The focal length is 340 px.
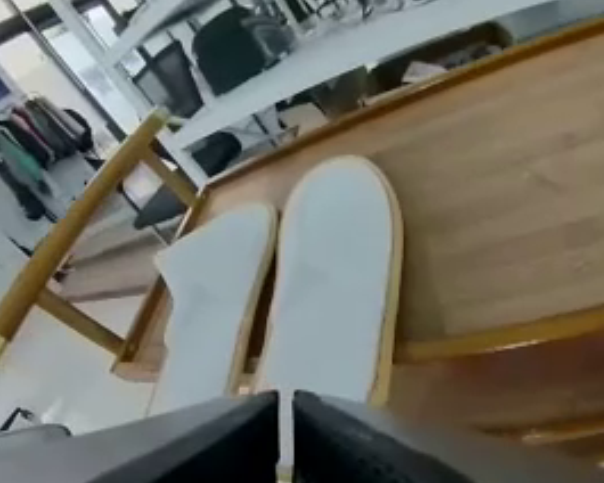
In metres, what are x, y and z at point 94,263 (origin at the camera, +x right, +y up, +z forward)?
(-1.753, -0.196, 2.640)

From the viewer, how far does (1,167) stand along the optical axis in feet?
9.302

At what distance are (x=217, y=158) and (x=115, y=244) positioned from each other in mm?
1509

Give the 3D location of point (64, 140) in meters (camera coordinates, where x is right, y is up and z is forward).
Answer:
(-2.622, 1.117, 3.247)

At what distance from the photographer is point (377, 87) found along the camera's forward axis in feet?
3.172

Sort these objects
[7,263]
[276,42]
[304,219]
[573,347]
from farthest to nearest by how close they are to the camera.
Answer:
[7,263]
[276,42]
[304,219]
[573,347]

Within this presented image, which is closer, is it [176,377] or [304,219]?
[176,377]

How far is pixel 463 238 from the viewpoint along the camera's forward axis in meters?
0.205

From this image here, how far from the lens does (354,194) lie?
0.262m

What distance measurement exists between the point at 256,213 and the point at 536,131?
24.5cm

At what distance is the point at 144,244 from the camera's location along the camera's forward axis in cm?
223.9

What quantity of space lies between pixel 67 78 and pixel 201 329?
5497 millimetres

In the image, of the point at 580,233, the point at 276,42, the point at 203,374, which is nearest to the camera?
the point at 580,233

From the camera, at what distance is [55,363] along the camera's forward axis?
195.5cm

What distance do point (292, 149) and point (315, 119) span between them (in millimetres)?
660

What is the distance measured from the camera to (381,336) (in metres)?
0.176

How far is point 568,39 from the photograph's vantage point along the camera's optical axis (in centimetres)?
25.3

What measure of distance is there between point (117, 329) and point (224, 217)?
1.929 metres

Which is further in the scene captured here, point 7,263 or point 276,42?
point 7,263

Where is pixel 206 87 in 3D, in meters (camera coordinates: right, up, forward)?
(-0.384, 0.623, 1.287)

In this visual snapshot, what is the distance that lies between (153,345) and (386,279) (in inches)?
9.32

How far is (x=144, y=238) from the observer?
2233 millimetres
